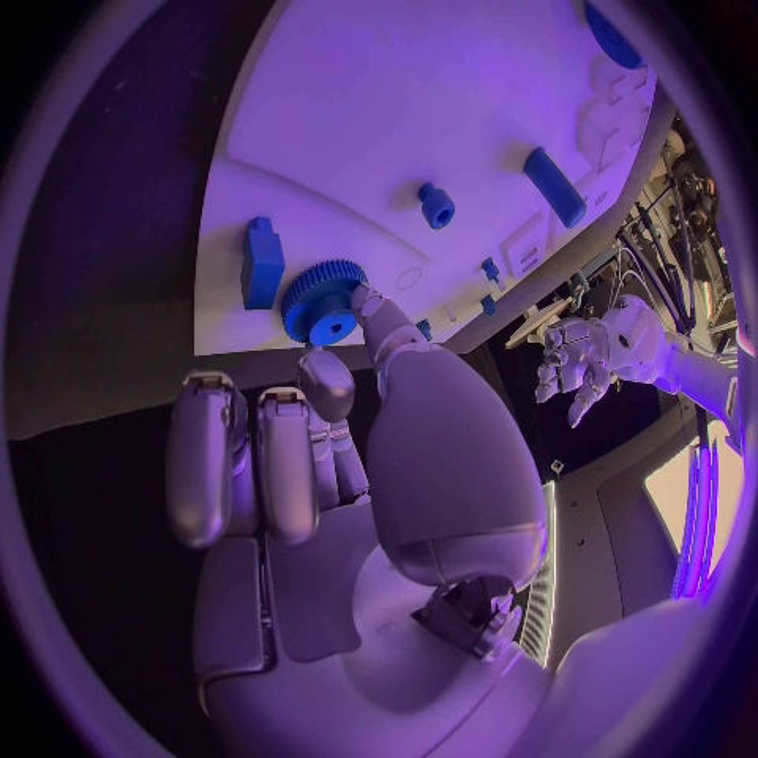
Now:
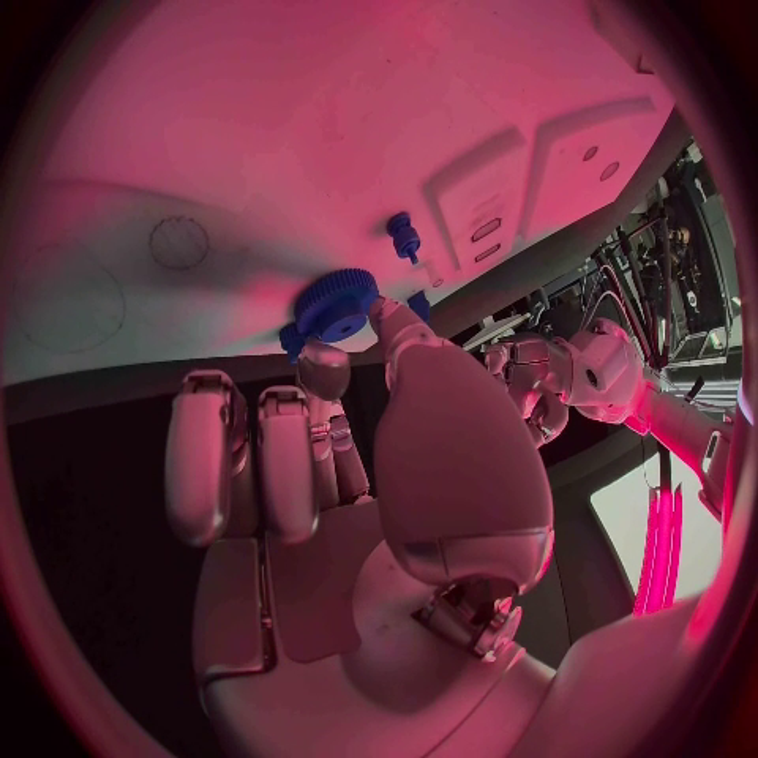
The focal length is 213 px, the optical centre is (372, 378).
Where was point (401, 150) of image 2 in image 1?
[495, 236]
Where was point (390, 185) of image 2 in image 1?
[488, 249]
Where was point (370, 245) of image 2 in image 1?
[473, 274]
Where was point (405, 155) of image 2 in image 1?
[495, 237]
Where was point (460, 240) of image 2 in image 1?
[514, 264]
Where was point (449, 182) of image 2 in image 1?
[511, 242]
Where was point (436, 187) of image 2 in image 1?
[506, 245]
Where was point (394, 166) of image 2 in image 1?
[490, 242]
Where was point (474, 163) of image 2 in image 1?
[522, 231]
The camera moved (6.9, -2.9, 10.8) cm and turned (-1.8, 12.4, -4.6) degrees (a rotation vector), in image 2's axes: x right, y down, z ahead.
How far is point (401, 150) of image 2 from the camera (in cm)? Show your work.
Match in image 1: (495, 236)
Lens distortion: too large to triangulate
Depth by eye ≈ 6.3 cm
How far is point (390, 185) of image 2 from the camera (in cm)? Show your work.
Match in image 1: (488, 249)
Lens distortion: too large to triangulate
Depth by eye ≈ 7.7 cm
